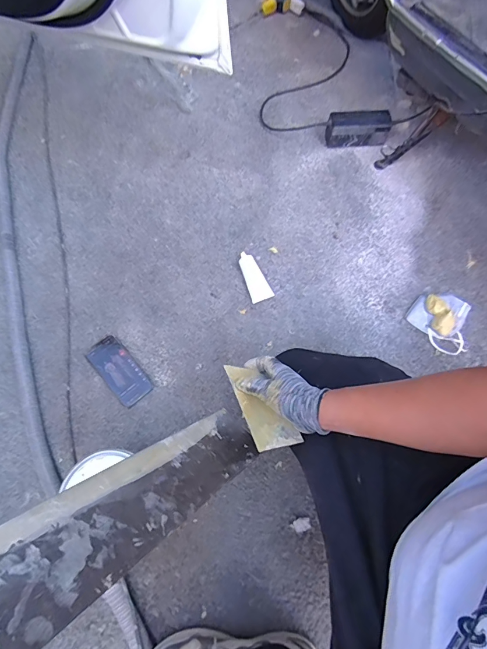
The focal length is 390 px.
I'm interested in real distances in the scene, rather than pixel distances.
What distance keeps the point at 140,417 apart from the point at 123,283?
33.0 centimetres

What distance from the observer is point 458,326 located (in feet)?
2.867

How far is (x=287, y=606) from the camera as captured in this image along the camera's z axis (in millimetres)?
694

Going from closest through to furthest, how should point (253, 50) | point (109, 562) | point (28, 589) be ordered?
point (28, 589)
point (109, 562)
point (253, 50)

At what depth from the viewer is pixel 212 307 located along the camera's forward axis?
91.5 cm

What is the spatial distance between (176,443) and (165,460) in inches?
1.34

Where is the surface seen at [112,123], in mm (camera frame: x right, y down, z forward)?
(-391, -601, 1151)

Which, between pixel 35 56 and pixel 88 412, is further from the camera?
pixel 35 56

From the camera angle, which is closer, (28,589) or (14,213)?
(28,589)

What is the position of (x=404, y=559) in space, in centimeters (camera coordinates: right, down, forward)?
(15.3, 22.3, 36.5)

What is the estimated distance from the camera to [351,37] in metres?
1.298

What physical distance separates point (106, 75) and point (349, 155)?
32.31 inches

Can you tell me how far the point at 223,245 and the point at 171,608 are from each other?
2.545ft

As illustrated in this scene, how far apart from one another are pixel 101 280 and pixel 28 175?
1.403 feet

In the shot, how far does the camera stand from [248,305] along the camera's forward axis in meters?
0.911

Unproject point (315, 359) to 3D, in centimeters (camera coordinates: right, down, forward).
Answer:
(12.7, 6.2, 68.3)

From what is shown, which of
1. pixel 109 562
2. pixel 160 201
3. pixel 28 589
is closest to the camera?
pixel 28 589

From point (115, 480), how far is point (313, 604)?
1.737ft

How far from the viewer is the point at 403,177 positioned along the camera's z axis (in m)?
1.077

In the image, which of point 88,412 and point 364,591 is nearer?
point 364,591

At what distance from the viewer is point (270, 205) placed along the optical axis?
102.9 cm

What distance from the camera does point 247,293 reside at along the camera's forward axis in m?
0.920

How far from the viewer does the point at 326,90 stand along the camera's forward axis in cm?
120.9
